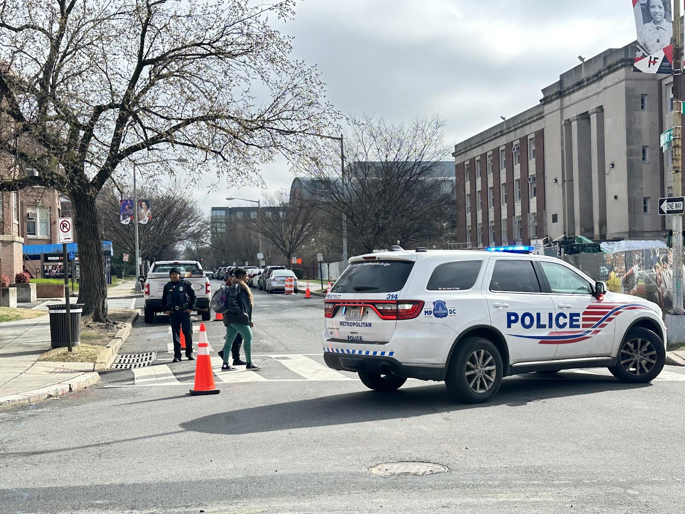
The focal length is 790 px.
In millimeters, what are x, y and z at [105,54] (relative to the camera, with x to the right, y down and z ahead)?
(-5865, -5017, 19608)

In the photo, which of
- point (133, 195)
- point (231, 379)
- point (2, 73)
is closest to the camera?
point (231, 379)

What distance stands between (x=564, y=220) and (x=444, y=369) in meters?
43.8

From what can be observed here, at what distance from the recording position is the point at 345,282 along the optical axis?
979cm

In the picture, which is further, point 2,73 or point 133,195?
point 133,195

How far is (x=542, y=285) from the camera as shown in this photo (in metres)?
10.2

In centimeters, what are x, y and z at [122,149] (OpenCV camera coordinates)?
(-581, -285, 2094)

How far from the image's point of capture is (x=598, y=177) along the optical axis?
47084 millimetres

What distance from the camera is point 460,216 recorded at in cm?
6941

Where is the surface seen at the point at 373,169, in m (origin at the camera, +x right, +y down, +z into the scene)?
(1.70, -4.77, 43.03)

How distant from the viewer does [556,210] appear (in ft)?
171

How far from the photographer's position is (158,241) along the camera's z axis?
6759cm

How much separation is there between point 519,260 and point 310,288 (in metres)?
43.5

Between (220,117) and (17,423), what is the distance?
40.9 feet

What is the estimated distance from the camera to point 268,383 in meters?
11.8

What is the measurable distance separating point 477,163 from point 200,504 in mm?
62738

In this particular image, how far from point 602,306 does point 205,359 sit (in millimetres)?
5461

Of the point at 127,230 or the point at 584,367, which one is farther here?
the point at 127,230

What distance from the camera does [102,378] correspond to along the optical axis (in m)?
13.2

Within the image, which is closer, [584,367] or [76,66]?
[584,367]

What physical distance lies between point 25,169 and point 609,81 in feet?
107

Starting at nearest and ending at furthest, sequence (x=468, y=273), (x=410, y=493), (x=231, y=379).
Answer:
(x=410, y=493) → (x=468, y=273) → (x=231, y=379)

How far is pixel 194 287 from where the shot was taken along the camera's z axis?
2556 centimetres
